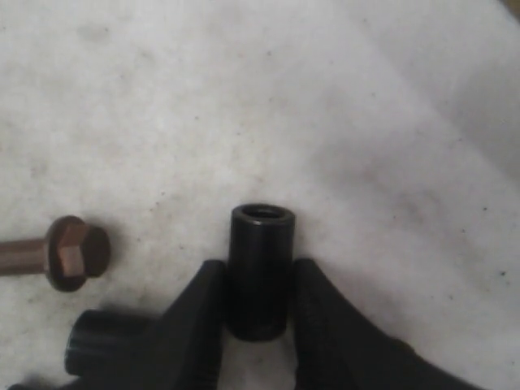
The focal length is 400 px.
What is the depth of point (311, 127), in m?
0.11
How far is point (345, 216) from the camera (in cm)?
11.7
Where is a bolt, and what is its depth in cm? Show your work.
Position in the image: (71, 255)
Endpoints: (55, 221), (55, 288)
Size in pixels = 288 - 221 = 67 px
Real size: about 1.8 cm
Distance from the camera = focal length * real size / size in pixels = 400 * 1.8 / 67 = 10.7 cm
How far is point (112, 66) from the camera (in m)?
0.11
